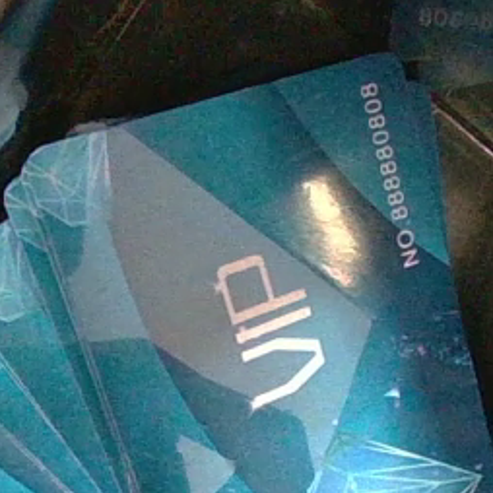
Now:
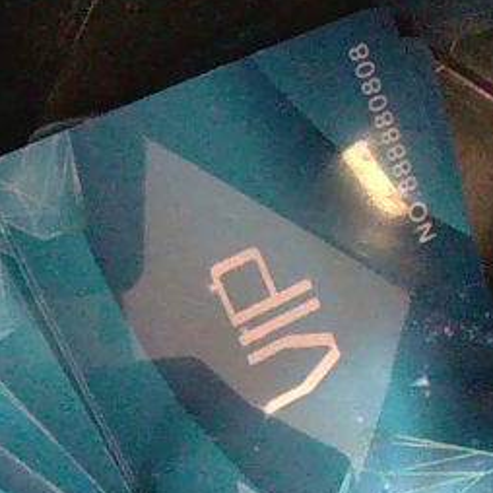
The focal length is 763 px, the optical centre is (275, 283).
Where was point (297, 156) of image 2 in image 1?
moved
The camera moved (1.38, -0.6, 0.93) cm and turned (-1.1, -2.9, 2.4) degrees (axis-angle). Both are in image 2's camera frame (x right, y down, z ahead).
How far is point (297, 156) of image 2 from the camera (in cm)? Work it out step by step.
Match in image 1: it moved, so can't triangulate
Depth ≈ 10.5 cm
